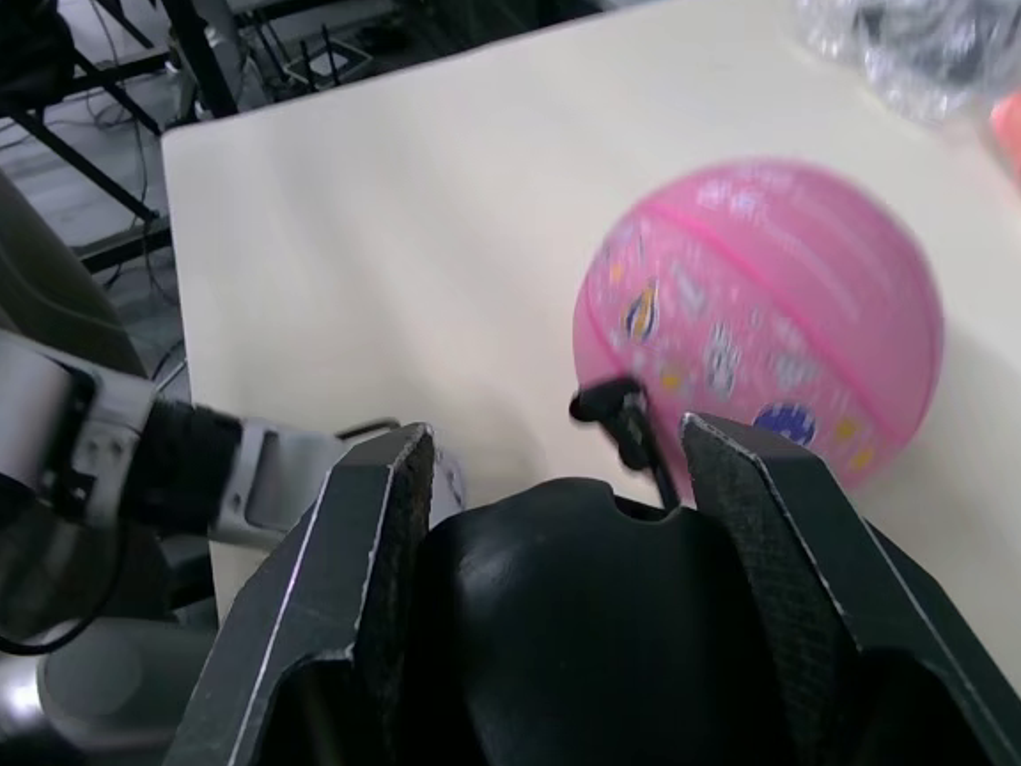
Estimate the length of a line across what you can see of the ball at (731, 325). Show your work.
Actual size ≈ 16.2 cm
Edges: (575, 334), (942, 315)
Apparent size = √((942 − 575)² + (334 − 315)²) = 367 px
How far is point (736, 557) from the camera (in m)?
0.080
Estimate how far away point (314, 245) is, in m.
0.578
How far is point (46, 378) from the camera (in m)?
0.281
